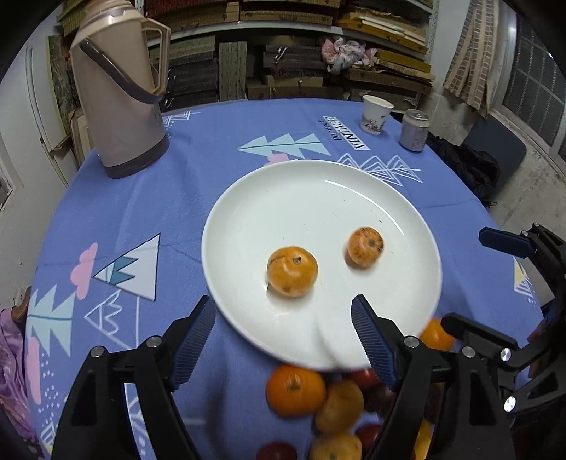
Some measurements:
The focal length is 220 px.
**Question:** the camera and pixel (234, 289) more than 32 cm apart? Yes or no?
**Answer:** No.

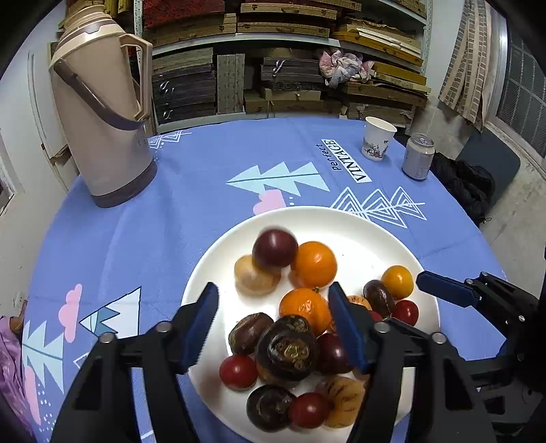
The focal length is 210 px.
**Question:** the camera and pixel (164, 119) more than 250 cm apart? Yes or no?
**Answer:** No.

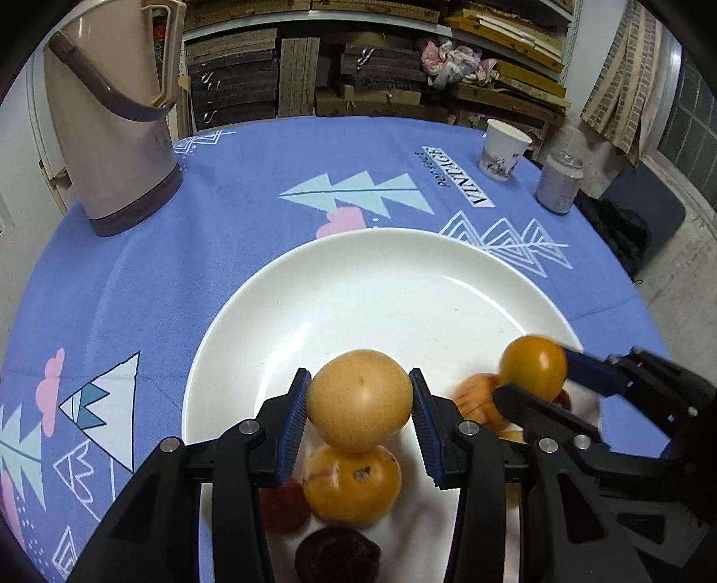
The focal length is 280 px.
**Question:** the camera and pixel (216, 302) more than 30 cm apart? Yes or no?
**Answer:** No.

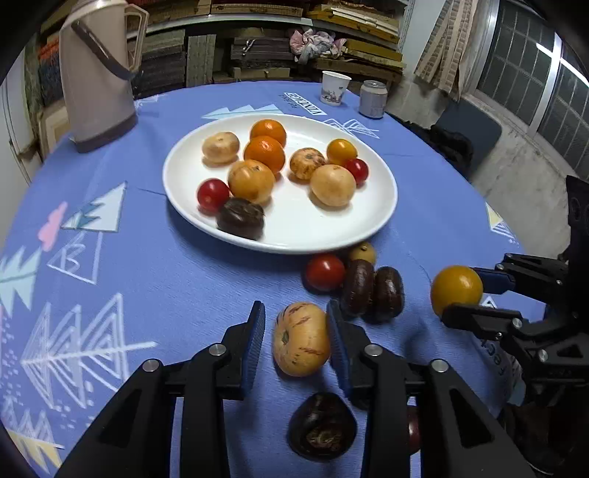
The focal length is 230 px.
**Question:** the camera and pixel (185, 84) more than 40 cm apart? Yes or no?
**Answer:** Yes.

